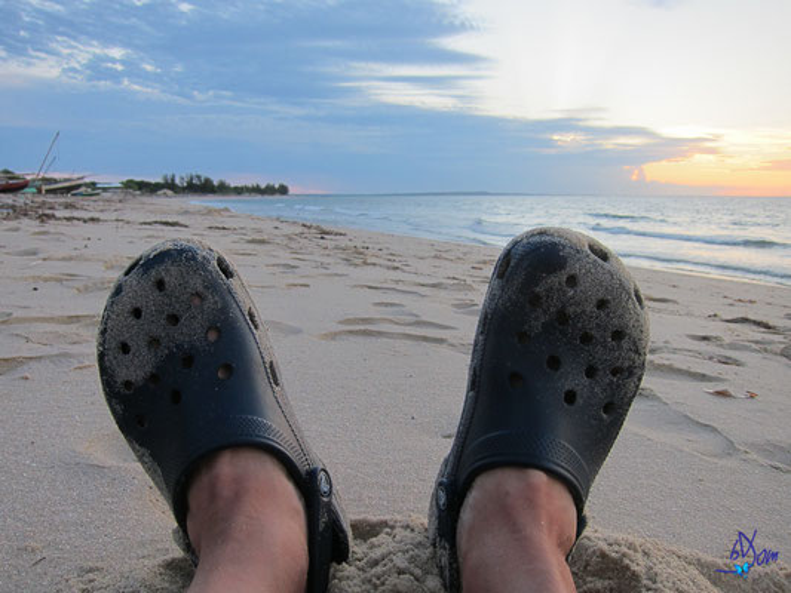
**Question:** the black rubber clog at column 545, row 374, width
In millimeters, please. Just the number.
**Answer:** 109

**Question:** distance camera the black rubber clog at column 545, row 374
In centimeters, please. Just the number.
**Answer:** 64.6

